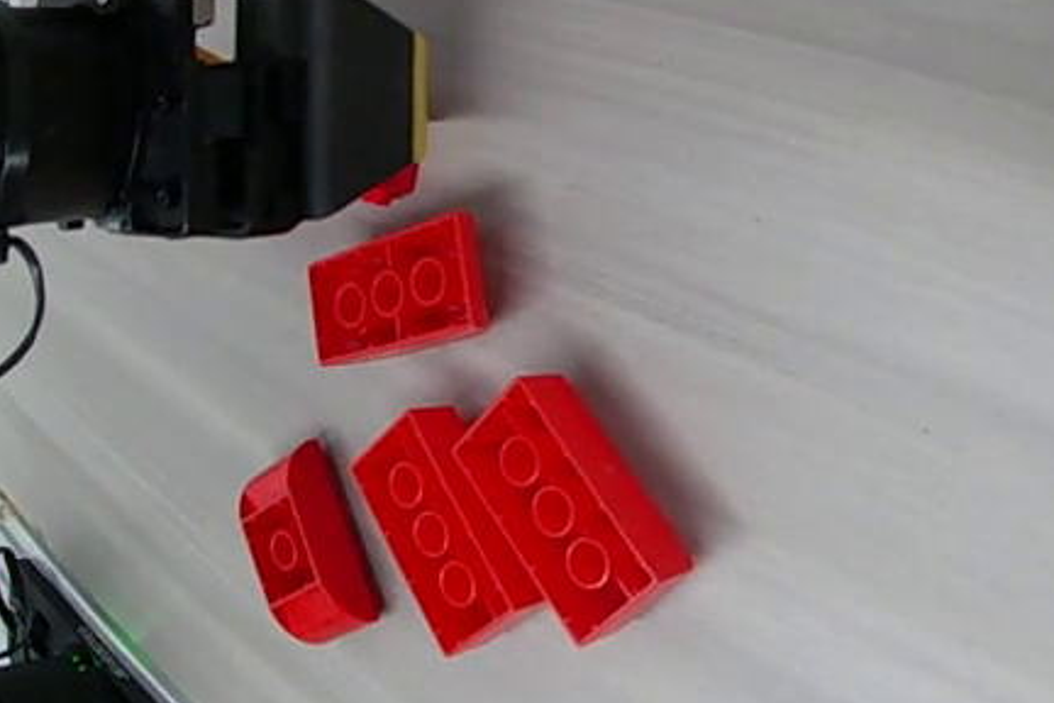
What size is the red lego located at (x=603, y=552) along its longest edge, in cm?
7 cm
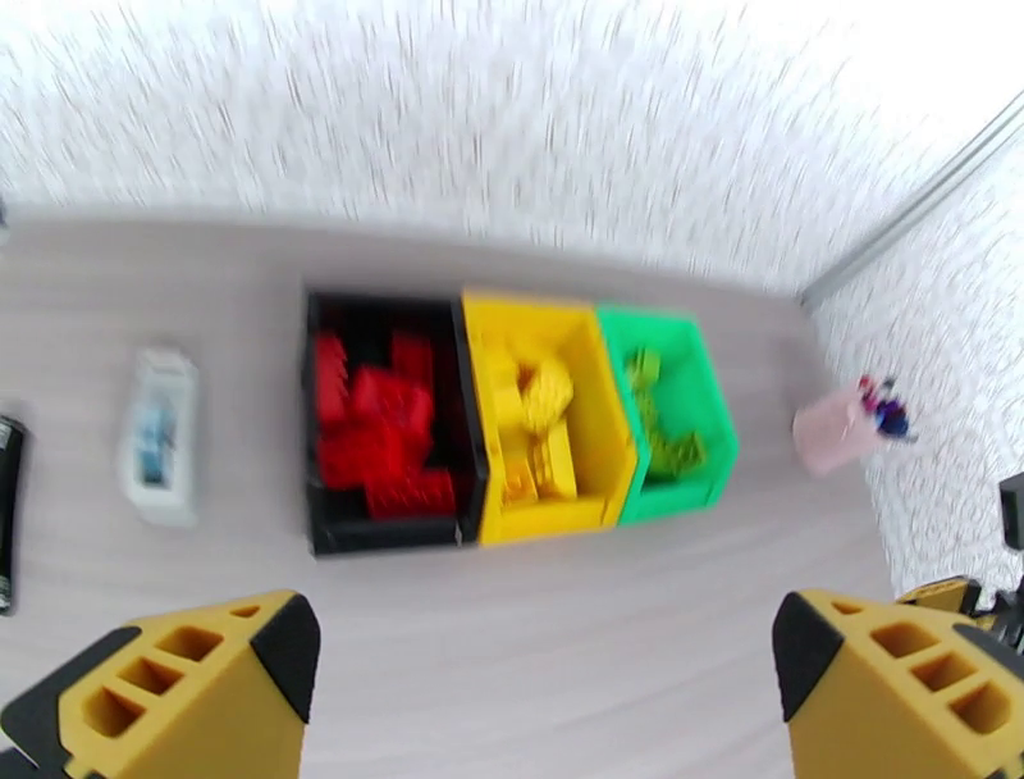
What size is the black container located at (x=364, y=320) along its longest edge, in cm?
18 cm
